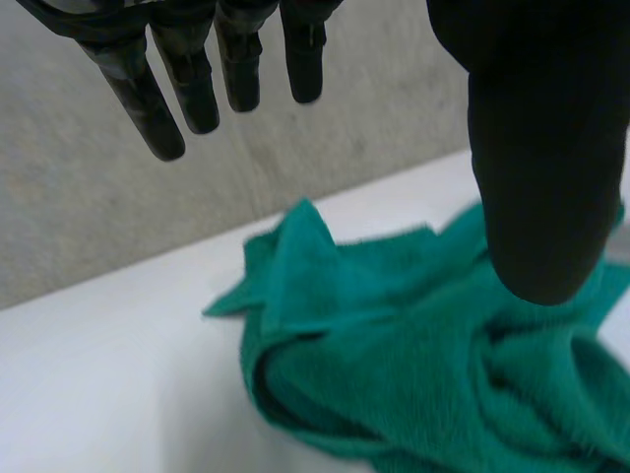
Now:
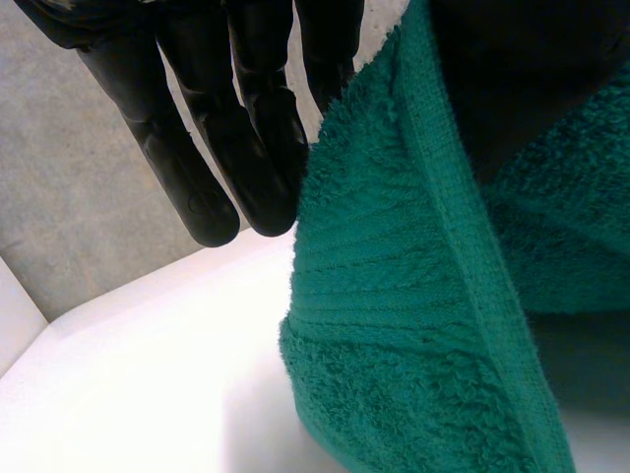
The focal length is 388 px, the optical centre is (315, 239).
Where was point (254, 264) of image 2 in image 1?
[142, 318]
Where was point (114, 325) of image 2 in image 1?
out of view
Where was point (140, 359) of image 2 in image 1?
out of view
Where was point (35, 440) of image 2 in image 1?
out of view
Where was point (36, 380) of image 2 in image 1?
out of view
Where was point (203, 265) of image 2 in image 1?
[82, 307]
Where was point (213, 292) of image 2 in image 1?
[82, 355]
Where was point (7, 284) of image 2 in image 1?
out of view
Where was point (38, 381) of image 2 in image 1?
out of view
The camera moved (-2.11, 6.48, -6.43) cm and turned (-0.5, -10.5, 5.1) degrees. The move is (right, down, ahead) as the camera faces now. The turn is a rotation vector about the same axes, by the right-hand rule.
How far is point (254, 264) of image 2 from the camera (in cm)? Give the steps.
In image 1: (142, 318)
Lens distortion: small
Without the rotation = (142, 318) rotated by (0.5, 10.5, -5.1) degrees = (229, 321)
Parallax in y = 321 - 264 = 57 px
Pixels from centre = 321 - 239 = 82 px
Depth = (focal length * move down - pixels from centre * move ahead) / parallax = (388 * 6.48 - 82 * (-6.43)) / 57 = (2514.24 - (-527.26)) / 57 = 3041.5 / 57 = 53.4 cm
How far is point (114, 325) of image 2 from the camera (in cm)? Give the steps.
In image 1: out of view, so can't triangulate
Estimated depth: about 50.4 cm
